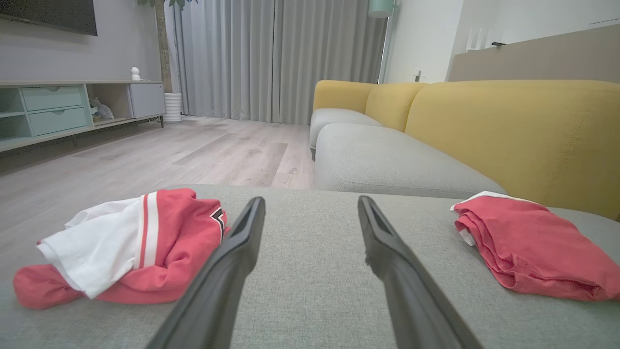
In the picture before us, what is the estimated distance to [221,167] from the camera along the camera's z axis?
1.640 m

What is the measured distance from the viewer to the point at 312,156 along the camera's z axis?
2.039m

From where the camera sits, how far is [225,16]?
3.206m

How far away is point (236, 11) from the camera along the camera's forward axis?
3.193 metres

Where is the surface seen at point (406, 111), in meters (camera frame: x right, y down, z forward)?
(0.675, -0.527, 1.688)

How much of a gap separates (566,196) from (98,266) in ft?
3.276

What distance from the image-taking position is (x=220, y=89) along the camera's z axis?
354.5 centimetres

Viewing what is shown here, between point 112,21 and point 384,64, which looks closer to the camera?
point 112,21

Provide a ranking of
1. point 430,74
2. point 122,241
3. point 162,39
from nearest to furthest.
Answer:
1. point 122,241
2. point 430,74
3. point 162,39

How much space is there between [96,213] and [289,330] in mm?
298

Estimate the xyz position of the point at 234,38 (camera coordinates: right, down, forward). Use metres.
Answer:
(-1.104, -2.095, 3.308)

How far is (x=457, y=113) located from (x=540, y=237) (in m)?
0.987

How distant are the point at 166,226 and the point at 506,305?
1.180 ft

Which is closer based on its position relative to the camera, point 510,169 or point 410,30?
point 510,169

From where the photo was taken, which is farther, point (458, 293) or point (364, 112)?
point (364, 112)

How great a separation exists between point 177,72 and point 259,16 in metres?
1.433

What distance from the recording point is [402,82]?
2588mm

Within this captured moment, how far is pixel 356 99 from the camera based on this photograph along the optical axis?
2762mm

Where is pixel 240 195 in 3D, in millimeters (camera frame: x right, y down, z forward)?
(-134, 19, 447)

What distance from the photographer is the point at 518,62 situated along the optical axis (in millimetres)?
1130

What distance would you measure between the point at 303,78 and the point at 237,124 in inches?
47.41

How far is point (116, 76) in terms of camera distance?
2.330m

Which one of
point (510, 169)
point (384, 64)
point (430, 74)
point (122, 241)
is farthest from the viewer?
point (384, 64)
